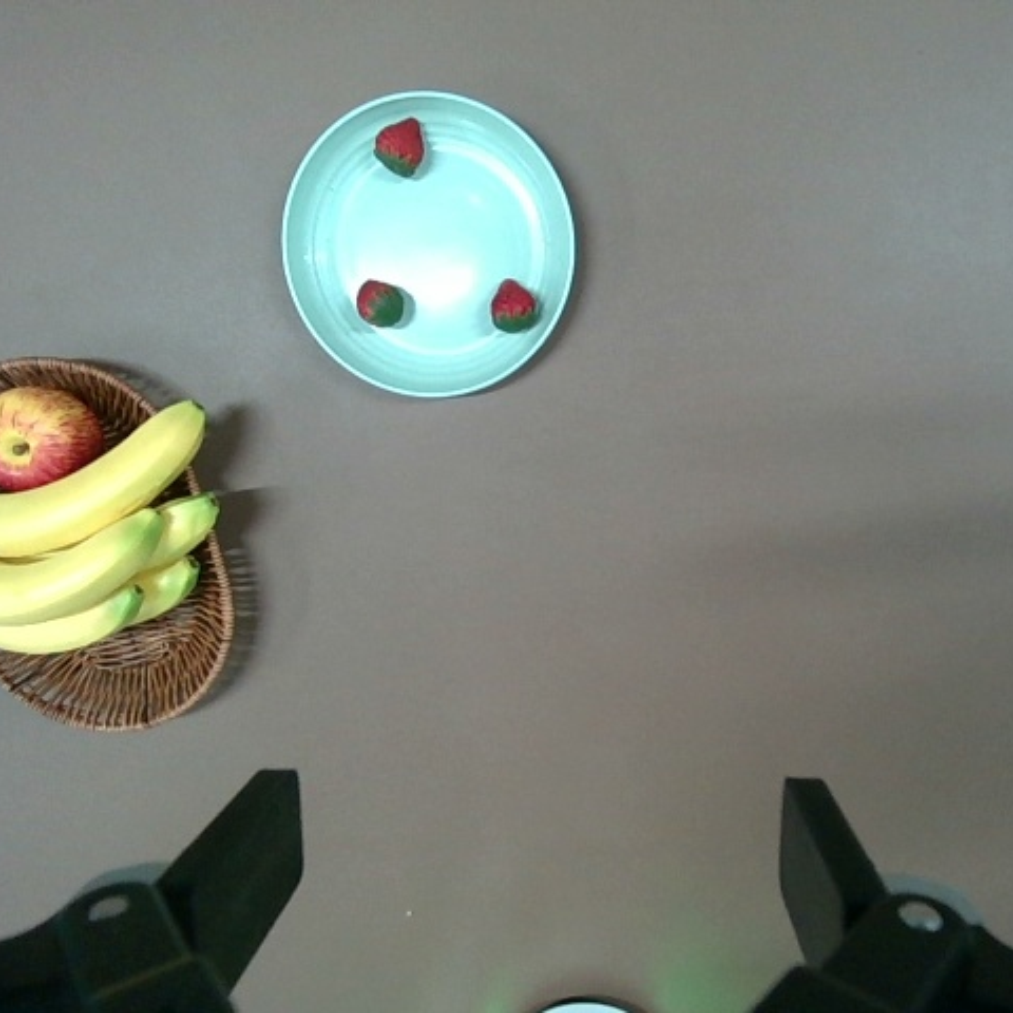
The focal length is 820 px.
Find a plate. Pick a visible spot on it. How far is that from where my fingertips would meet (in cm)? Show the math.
Where the fingertips would meet: at (542, 824), depth: about 16.4 cm
Plate: at (482, 216), depth: about 56.0 cm
Ahead = object depth - fingertip depth = 56.0 - 16.4 = 39.6 cm
Right of the fingertips: about -6.6 cm
Down from the fingertips: about -26.8 cm
Straight-line distance = sqrt(ahead^2 + right^2 + down^2) = sqrt(39.6^2 + (-6.6)^2 + (-26.8)^2) = 48.3 cm
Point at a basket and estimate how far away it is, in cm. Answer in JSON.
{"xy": [134, 680], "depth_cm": 62.0}
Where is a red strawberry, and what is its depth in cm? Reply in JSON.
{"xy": [402, 148], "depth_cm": 53.0}
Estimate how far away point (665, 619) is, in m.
0.620
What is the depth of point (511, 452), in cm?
59.6
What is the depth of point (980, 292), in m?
0.571
